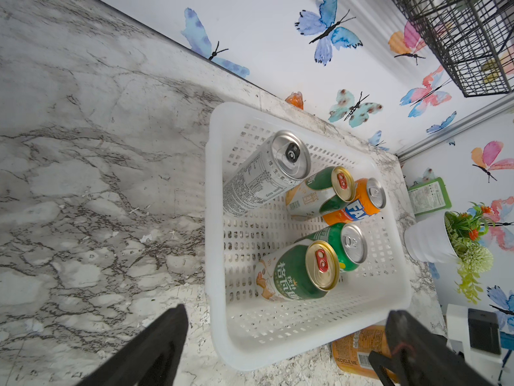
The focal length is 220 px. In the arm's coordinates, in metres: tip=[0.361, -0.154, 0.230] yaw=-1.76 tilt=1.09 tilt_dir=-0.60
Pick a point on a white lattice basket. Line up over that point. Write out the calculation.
White lattice basket: pixel (262, 331)
Going straight down, the gripper lands at: (205, 318)
Gap right in the image ≈ 0.074 m
Gap up in the image ≈ -0.012 m
Image right, in the arm's axes = (cos(yaw), sin(yaw)) = (cos(-1.76), sin(-1.76)) = (-0.188, -0.982)
Image up, in the arm's axes = (-sin(yaw), cos(yaw)) = (0.982, -0.188)
Move = gap right × image right + gap up × image up = 0.074 × (-0.188, -0.982) + (-0.012) × (0.982, -0.188) = (-0.026, -0.070) m
New position = tip + move = (0.361, -0.154) + (-0.026, -0.070) = (0.335, -0.224) m
Length of the move = √((-0.026)² + (-0.070)²) = 0.075 m
Already lined up (within 0.02 m)? 0.075 ≥ 0.02, so no
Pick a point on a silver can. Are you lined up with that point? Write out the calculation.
Silver can: pixel (277, 166)
Going straight down, the gripper lands at: (205, 318)
Gap right in the image ≈ 0.034 m
Gap up in the image ≈ 0.122 m
Image right, in the arm's axes = (cos(yaw), sin(yaw)) = (cos(-1.76), sin(-1.76)) = (-0.188, -0.982)
Image up, in the arm's axes = (-sin(yaw), cos(yaw)) = (0.982, -0.188)
Move = gap right × image right + gap up × image up = 0.034 × (-0.188, -0.982) + 0.122 × (0.982, -0.188) = (0.113, -0.056) m
New position = tip + move = (0.361, -0.154) + (0.113, -0.056) = (0.474, -0.210) m
Length of the move = √(0.113² + (-0.056)²) = 0.126 m
Lined up (within 0.02 m)? 0.126 ≥ 0.02, so no
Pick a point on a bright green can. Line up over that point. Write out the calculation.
Bright green can: pixel (341, 235)
Going straight down, the gripper lands at: (205, 318)
Gap right in the image ≈ 0.160 m
Gap up in the image ≈ 0.090 m
Image right, in the arm's axes = (cos(yaw), sin(yaw)) = (cos(-1.76), sin(-1.76)) = (-0.188, -0.982)
Image up, in the arm's axes = (-sin(yaw), cos(yaw)) = (0.982, -0.188)
Move = gap right × image right + gap up × image up = 0.160 × (-0.188, -0.982) + 0.090 × (0.982, -0.188) = (0.058, -0.174) m
New position = tip + move = (0.361, -0.154) + (0.058, -0.174) = (0.419, -0.328) m
Length of the move = √(0.058² + (-0.174)²) = 0.183 m
Already lined up (within 0.02 m)? 0.183 ≥ 0.02, so no
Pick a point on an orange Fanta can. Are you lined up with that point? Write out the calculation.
Orange Fanta can: pixel (367, 203)
Going straight down, the gripper lands at: (205, 318)
Gap right in the image ≈ 0.237 m
Gap up in the image ≈ 0.156 m
Image right, in the arm's axes = (cos(yaw), sin(yaw)) = (cos(-1.76), sin(-1.76)) = (-0.188, -0.982)
Image up, in the arm's axes = (-sin(yaw), cos(yaw)) = (0.982, -0.188)
Move = gap right × image right + gap up × image up = 0.237 × (-0.188, -0.982) + 0.156 × (0.982, -0.188) = (0.109, -0.262) m
New position = tip + move = (0.361, -0.154) + (0.109, -0.262) = (0.470, -0.416) m
Length of the move = √(0.109² + (-0.262)²) = 0.284 m
Lined up (within 0.02 m)? 0.284 ≥ 0.02, so no
